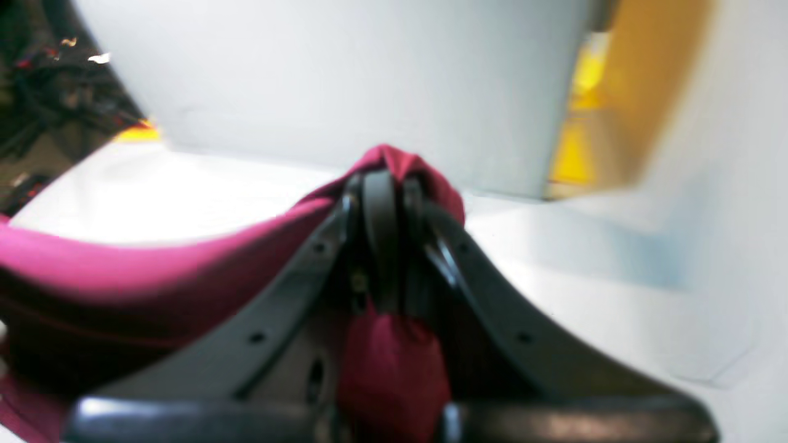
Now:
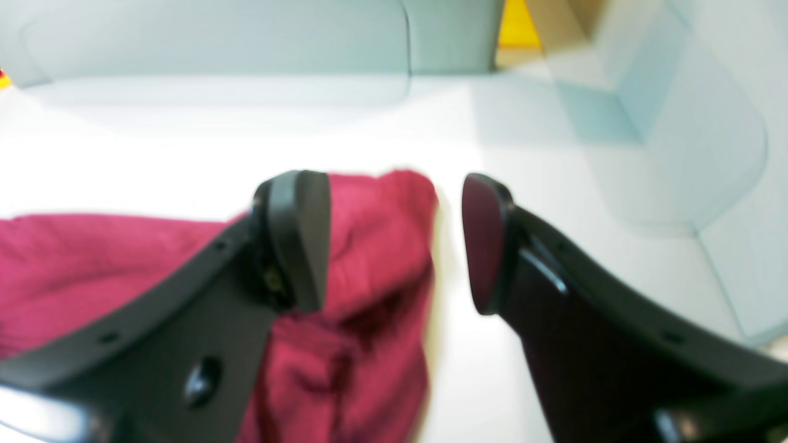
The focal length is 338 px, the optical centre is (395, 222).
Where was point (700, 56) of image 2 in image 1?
[716, 236]
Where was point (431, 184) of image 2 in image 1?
hidden
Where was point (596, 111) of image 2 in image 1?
[634, 251]
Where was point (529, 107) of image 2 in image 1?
[574, 238]
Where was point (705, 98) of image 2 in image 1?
[719, 272]
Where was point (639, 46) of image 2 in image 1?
[672, 209]
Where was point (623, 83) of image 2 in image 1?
[658, 234]
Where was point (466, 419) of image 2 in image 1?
out of view
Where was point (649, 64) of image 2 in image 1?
[679, 226]
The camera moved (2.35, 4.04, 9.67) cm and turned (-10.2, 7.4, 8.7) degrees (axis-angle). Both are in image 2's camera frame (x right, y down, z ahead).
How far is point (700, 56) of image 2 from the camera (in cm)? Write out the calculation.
In image 1: (716, 236)
Lens distortion: small
Without the rotation = (716, 236) rotated by (10.2, -7.4, -8.7) degrees = (641, 136)
Disparity in y = 136 − 56 = 80 px
Pixels from centre = 136 − 222 = -86 px
Depth = (focal length × move down − pixels from centre × move ahead) ÷ disparity = (338 × 4.04 − (-86) × 9.67) ÷ 80 = (1365.52 − (-831.62)) ÷ 80 = 2197.14 ÷ 80 = 27.5 cm
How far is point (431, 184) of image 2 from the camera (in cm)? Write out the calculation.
In image 1: hidden, so can't triangulate
Depth by eye ≈ 33.1 cm
